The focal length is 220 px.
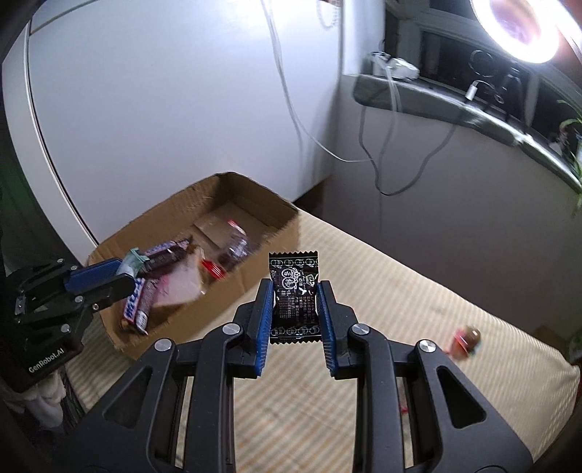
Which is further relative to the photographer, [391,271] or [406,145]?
[406,145]

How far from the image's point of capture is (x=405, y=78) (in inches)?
17.23

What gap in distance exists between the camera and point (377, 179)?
0.58 m

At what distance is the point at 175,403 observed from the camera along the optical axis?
4.9cm

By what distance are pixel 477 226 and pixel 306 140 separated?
19.53 inches

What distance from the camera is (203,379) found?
2.02 inches

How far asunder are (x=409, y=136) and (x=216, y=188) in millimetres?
447

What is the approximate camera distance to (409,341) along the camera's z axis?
202 millimetres

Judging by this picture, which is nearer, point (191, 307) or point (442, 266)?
point (191, 307)

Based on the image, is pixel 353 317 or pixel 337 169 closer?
pixel 353 317

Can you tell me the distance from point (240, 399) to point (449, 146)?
588 millimetres

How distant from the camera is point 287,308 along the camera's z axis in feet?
0.37

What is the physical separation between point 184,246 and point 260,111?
28.1 centimetres

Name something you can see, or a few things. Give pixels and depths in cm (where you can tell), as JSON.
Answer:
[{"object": "black snack packet", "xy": [295, 297], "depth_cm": 11.5}, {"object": "box", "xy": [255, 277]}]

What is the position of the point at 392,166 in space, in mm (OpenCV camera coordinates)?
(261, -167, 531)

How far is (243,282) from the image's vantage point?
23.4 centimetres

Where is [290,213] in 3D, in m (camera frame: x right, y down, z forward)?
(-0.003, -0.020, 0.277)

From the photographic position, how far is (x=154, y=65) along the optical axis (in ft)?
0.61
